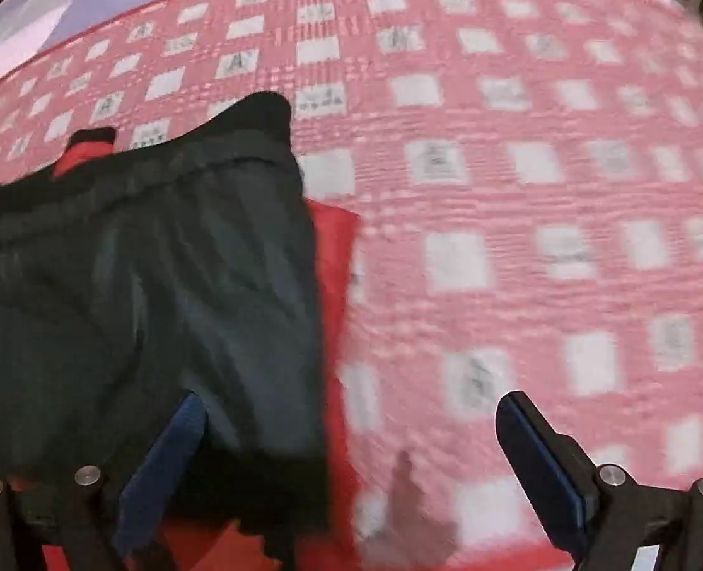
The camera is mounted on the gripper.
Point to the blanket. (555,212)
Locate any garment and estimate the distance from the camera (centimeters). (113,300), 16.7 cm
Which is more close to camera, pixel (403,93) or pixel (319,495)? pixel (319,495)
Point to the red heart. The camera can't see the red heart from here.
depth of pixel (456,525) 17.9 cm
